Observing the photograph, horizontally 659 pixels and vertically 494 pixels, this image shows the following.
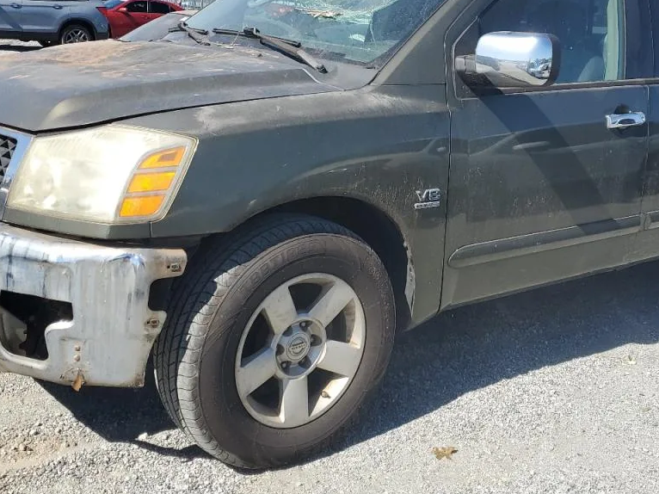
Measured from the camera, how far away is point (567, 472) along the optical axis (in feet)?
9.52

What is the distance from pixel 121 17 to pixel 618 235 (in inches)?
718

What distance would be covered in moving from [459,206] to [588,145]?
0.71 meters

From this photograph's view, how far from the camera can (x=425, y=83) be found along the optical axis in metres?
2.95

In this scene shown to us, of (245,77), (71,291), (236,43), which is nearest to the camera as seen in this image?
(71,291)

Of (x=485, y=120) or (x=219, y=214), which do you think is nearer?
(x=219, y=214)

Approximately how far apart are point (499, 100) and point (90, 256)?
1592mm

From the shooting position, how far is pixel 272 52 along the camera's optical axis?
317 centimetres

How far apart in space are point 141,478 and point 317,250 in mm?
924

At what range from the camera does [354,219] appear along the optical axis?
299 cm

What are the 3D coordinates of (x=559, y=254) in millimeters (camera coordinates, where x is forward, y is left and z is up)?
(3442, -960, -31)

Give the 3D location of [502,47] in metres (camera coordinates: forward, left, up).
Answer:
(2.83, -0.60, 0.68)

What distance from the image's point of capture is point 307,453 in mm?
2887

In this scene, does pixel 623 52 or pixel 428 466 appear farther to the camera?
pixel 623 52

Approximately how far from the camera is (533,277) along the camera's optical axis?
11.2ft

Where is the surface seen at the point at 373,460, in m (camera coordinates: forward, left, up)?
(2.93, -0.16, -0.74)

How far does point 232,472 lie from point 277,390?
300mm

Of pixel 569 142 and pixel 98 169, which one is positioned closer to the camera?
pixel 98 169

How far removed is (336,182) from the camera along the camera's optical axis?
2.71m

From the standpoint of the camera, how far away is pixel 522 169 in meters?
3.16

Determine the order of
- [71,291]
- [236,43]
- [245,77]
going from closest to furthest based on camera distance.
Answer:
[71,291]
[245,77]
[236,43]

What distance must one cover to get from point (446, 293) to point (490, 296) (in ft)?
0.85

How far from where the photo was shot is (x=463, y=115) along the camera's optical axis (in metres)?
3.01
